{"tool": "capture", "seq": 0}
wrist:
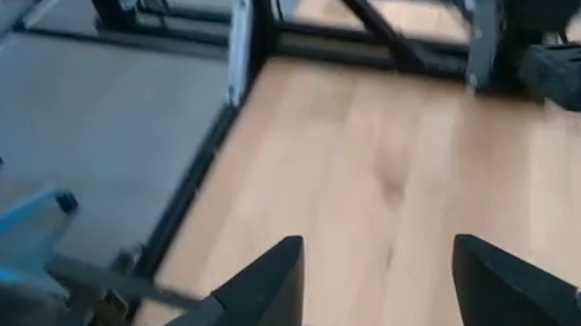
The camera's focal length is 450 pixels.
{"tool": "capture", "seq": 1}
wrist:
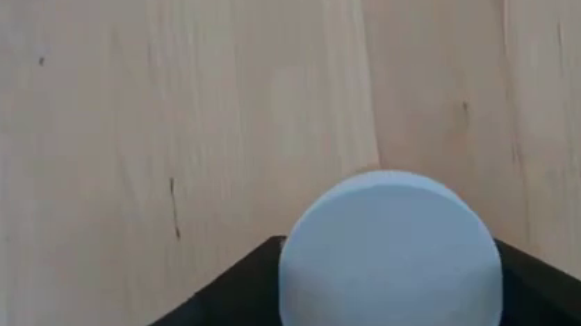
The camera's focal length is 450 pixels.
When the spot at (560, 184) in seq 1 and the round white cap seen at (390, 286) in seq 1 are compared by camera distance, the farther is the spot at (560, 184) in seq 1.
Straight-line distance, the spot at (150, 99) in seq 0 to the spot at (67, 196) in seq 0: 0.5 m.
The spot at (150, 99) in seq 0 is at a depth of 1.9 m.
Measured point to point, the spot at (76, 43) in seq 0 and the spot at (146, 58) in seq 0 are 0.4 m apart.
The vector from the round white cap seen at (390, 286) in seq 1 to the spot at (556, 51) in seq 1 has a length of 0.1 m.
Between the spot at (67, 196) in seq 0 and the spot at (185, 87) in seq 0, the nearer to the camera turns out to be the spot at (67, 196) in seq 0.
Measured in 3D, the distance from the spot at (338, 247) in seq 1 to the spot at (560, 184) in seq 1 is 0.1 m.
